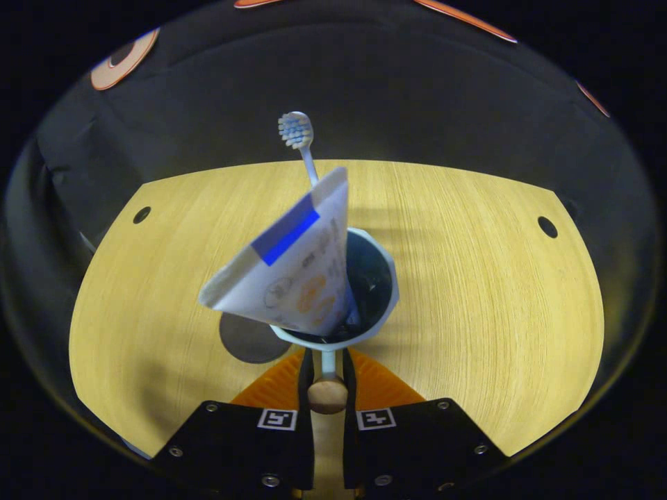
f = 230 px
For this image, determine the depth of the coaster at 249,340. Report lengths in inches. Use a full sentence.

From the lens, the coaster at 249,340 is about 8 inches away.

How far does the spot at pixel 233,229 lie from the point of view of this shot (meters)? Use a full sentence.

The spot at pixel 233,229 lies at roughly 0.29 meters from the camera.

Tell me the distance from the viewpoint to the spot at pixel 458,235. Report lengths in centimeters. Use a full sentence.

The estimated depth of the spot at pixel 458,235 from the camera is 26 centimeters.

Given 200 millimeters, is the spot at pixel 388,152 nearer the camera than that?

nope

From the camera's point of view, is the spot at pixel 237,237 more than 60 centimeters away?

nope

